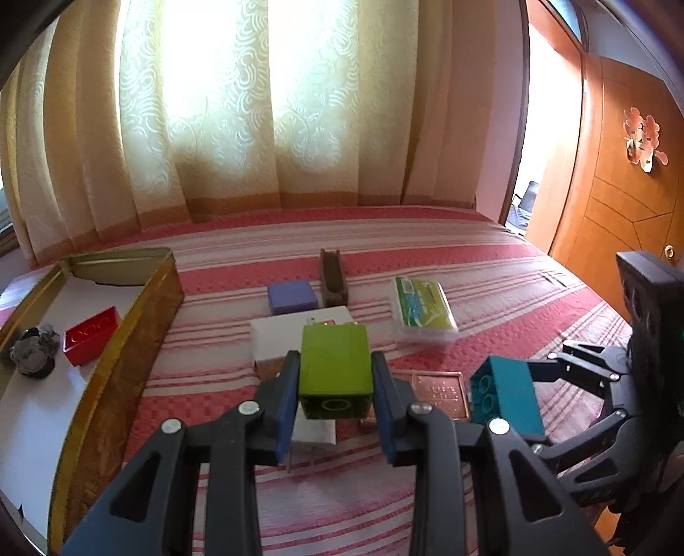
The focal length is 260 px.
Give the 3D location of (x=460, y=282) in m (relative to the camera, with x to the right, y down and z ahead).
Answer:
(0.161, -0.013, 0.306)

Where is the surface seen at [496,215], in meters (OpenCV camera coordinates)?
(0.568, -0.270, 0.756)

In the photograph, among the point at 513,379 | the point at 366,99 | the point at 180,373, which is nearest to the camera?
the point at 513,379

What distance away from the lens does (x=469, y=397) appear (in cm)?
17.0

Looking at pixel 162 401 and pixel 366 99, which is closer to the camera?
pixel 162 401

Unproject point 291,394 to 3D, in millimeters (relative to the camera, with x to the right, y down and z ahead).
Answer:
(-16, 37, 90)

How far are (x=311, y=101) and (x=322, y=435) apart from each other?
1.458 ft

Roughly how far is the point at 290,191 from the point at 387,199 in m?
0.21

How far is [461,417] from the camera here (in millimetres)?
139

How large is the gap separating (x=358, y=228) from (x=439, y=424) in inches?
14.64

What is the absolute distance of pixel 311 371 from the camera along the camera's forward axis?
107 millimetres

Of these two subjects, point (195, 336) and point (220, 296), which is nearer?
point (195, 336)

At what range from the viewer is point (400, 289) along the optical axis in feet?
0.77

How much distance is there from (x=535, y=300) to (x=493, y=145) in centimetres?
55.8

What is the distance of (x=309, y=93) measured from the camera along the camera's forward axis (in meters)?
0.33

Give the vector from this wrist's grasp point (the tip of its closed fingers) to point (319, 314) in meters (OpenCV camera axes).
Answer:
(-0.011, -0.018, 0.069)

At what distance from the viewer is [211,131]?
0.32 meters

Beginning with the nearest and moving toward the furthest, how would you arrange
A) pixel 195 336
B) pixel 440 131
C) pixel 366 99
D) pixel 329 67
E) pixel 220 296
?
pixel 195 336
pixel 220 296
pixel 329 67
pixel 366 99
pixel 440 131

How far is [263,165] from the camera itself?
37.9cm

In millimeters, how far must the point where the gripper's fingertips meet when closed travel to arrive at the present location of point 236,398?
82

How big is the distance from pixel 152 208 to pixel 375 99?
17.21 inches

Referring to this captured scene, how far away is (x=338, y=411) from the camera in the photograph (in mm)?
113

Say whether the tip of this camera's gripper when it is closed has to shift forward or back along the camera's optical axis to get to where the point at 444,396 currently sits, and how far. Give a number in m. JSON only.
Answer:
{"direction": "forward", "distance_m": 0.022}

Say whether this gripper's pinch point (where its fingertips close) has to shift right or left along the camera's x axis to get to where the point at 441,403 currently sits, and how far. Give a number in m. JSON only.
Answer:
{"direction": "right", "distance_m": 0.069}

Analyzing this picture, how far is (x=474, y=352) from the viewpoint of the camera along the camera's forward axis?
0.687 feet

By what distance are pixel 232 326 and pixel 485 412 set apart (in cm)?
21.1

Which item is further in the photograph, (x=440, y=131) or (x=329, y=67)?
(x=440, y=131)
